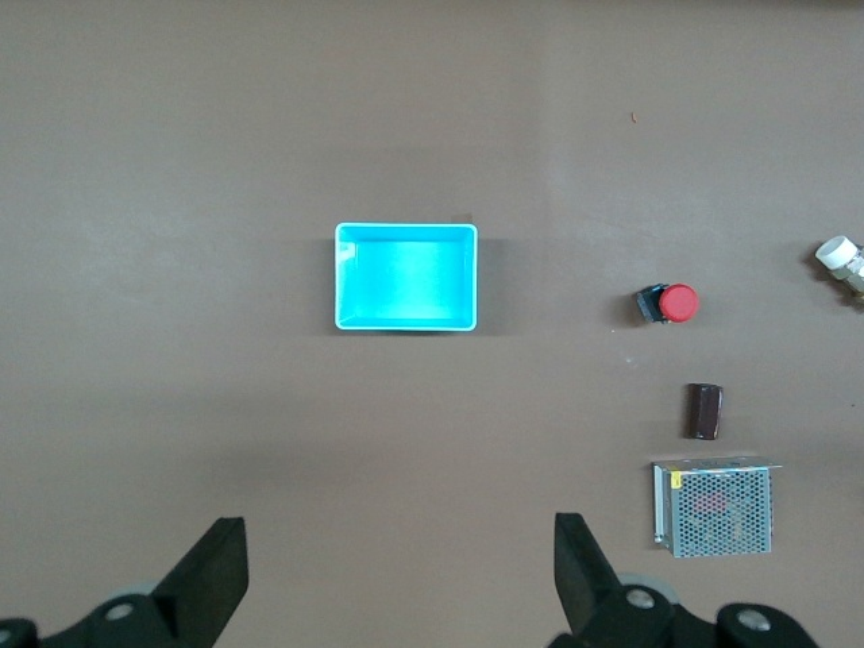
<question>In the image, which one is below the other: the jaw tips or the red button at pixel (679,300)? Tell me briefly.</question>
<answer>The jaw tips appear below the red button at pixel (679,300) in the image.</answer>
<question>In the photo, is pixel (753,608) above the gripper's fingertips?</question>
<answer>No.</answer>
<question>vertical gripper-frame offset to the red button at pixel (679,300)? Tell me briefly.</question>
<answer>Move 2.4 inches up.</answer>
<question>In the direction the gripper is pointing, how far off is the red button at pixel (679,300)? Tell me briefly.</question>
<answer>Close to 14.4 inches.</answer>
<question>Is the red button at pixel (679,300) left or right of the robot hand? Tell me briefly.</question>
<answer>Looks like right.</answer>
